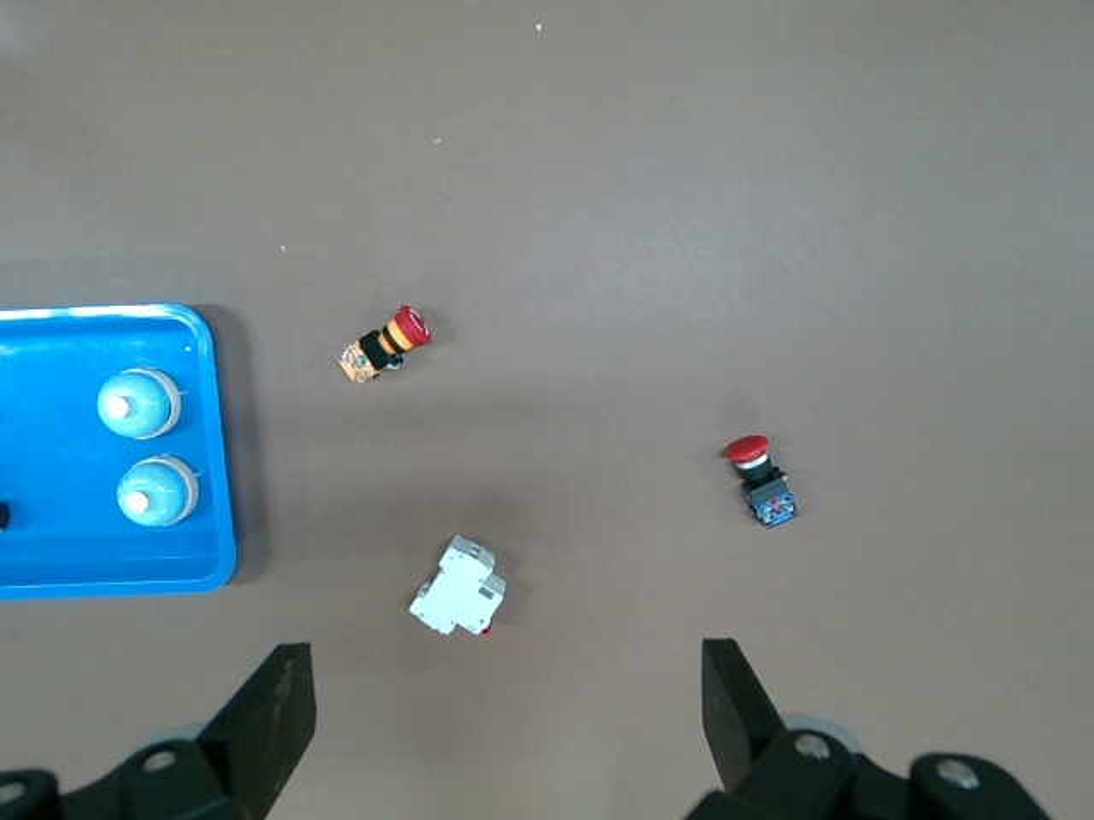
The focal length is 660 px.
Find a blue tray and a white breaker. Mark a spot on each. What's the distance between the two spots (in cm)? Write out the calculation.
Blue tray: pixel (70, 545), depth ≈ 63.1 cm
White breaker: pixel (465, 593), depth ≈ 59.4 cm
Gap in the image plane ≈ 38.7 cm
Depth gap = 63.1 - 59.4 = 3.7 cm
Total distance = √(gap in the image plane² + depth gap²) = √(38.7² + 3.7²) = 38.9 cm
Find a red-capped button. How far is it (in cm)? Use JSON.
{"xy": [749, 448], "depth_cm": 57.1}
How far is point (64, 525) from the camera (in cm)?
62.9
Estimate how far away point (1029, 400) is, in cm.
59.2
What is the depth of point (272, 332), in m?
0.600
